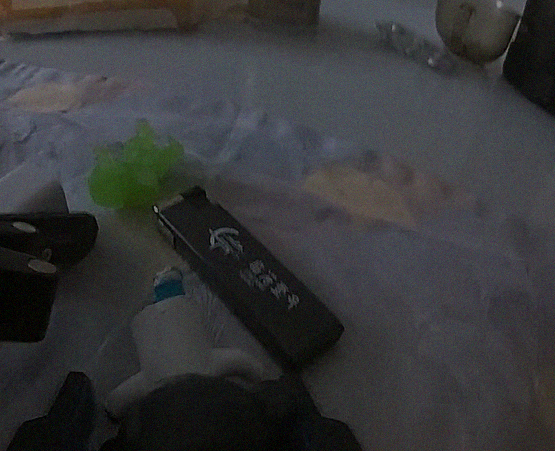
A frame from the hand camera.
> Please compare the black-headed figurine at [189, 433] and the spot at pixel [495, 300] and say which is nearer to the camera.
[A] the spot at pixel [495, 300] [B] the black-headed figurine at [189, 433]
B
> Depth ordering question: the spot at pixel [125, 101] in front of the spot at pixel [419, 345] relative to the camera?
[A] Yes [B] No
B
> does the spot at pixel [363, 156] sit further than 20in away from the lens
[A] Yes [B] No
B
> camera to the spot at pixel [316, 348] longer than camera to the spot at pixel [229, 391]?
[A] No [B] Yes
B
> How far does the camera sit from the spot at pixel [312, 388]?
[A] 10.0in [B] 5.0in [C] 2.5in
B
